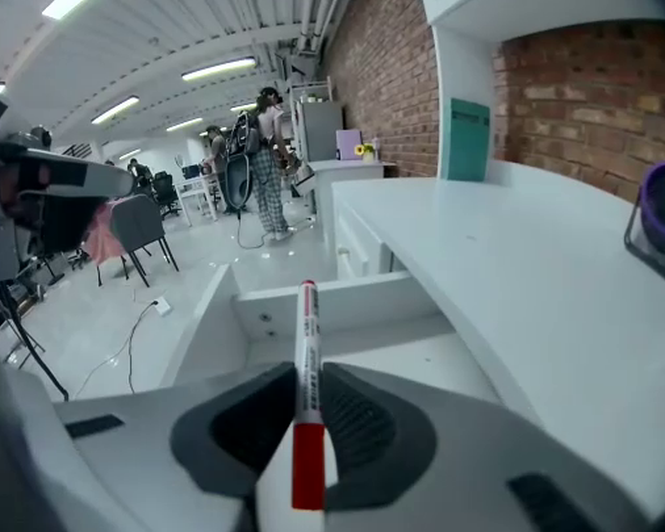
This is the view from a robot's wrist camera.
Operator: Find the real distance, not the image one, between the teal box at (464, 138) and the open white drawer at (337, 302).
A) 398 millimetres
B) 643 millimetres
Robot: B
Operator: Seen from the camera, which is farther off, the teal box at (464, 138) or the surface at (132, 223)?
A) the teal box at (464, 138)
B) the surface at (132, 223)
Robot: B
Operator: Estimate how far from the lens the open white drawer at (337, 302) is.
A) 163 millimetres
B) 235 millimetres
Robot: B
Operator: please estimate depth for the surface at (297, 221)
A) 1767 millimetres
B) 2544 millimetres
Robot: B
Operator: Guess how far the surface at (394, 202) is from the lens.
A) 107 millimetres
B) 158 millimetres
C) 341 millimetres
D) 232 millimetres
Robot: C
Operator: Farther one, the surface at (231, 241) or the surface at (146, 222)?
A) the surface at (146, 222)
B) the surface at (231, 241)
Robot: B
